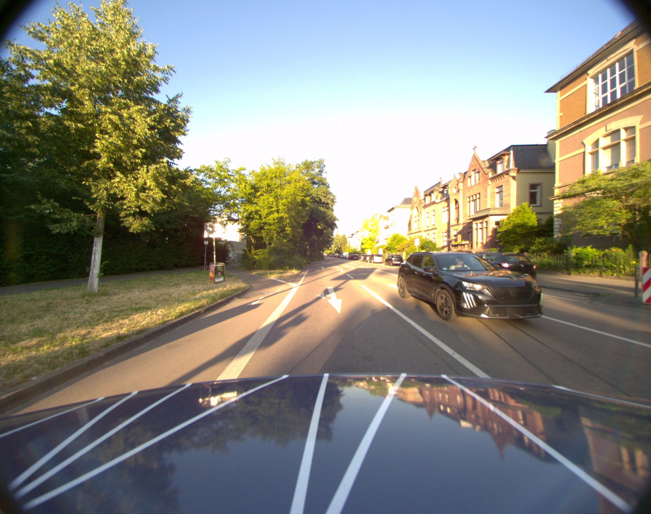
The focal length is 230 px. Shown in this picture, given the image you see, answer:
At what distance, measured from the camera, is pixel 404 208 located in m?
60.1

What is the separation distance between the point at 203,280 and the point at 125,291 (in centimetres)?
431

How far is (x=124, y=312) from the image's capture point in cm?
634

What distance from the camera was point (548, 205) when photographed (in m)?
24.3

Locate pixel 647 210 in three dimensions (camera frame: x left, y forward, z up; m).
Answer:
(-17.25, 12.31, 2.63)

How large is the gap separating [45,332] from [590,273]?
2101cm

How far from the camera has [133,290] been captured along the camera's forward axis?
34.4 feet

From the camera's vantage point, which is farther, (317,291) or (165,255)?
(165,255)

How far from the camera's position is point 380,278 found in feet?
46.5

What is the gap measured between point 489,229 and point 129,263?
1364 inches

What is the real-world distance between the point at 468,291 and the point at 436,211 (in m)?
40.0

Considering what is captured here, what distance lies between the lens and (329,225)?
39.2 metres

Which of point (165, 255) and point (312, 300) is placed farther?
point (165, 255)

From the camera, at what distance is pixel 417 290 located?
247 inches

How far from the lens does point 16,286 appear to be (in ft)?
40.2

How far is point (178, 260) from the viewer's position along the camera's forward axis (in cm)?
2512

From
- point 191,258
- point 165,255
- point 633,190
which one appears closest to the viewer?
point 633,190

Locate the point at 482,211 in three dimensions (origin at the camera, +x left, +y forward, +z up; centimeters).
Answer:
(-1764, 2594, 544)

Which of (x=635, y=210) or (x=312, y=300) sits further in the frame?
(x=635, y=210)

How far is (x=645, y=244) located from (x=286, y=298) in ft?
67.9

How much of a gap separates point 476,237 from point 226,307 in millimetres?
28583

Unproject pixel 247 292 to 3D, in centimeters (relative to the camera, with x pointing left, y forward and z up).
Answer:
(361, 1035, -148)

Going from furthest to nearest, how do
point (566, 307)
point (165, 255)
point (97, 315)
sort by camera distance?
point (165, 255), point (566, 307), point (97, 315)
